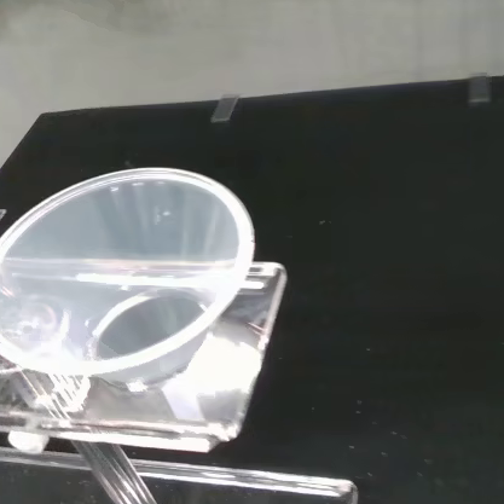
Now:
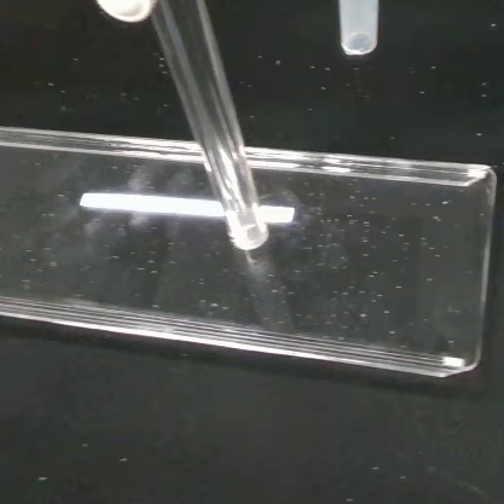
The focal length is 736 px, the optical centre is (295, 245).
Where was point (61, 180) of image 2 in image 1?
[28, 493]
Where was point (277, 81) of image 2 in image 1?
hidden
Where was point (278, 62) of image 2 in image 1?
hidden
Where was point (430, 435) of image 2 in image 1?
out of view
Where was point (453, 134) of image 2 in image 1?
[331, 450]
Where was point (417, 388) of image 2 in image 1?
out of view
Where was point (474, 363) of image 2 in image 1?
out of view
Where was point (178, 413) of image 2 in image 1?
out of view
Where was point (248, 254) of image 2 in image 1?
out of view
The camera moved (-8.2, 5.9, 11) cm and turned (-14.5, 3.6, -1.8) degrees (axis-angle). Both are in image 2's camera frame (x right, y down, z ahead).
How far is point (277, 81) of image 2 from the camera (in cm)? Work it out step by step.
Match in image 1: hidden, so can't triangulate
Depth by eye ≈ 37.6 cm
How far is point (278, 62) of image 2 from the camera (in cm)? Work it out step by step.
Match in image 1: hidden, so can't triangulate
Depth by eye ≈ 38.3 cm
